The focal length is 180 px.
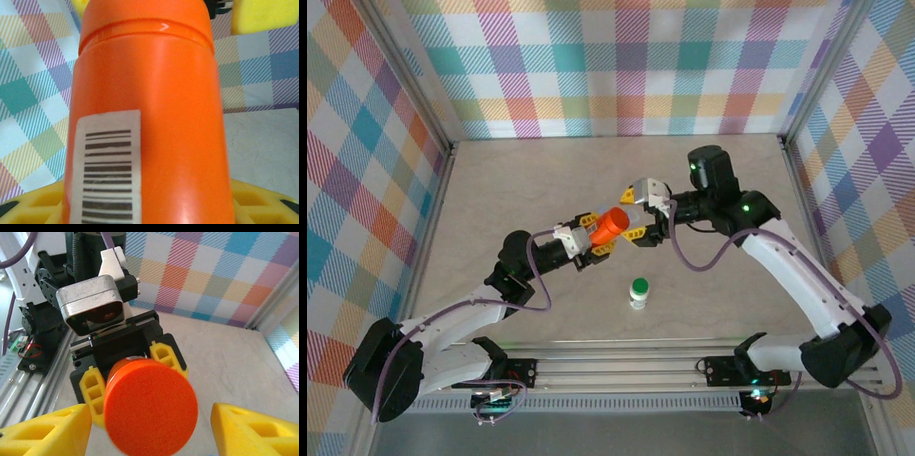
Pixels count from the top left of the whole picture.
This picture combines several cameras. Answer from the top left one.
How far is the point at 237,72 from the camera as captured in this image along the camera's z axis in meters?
0.638

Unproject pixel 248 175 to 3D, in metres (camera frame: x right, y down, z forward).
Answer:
(0.220, 0.136, 0.394)

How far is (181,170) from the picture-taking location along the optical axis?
0.152 feet

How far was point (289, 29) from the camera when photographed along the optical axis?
1.724 feet

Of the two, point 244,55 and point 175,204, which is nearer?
point 175,204

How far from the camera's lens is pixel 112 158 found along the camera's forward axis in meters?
0.047

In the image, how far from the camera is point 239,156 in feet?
1.475

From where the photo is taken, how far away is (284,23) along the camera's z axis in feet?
0.234

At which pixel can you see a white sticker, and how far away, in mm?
[105,172], 47 mm

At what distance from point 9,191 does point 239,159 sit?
0.612 metres

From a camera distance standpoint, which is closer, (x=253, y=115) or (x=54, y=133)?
(x=253, y=115)

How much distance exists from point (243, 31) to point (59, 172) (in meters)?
0.692

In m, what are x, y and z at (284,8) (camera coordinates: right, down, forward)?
(0.051, -0.039, 0.068)

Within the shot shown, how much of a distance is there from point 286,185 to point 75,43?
0.816 metres

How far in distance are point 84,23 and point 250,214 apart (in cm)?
8.3

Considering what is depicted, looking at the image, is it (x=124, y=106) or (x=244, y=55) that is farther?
(x=244, y=55)

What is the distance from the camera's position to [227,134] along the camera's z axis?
54.8 centimetres

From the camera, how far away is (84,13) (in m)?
0.067
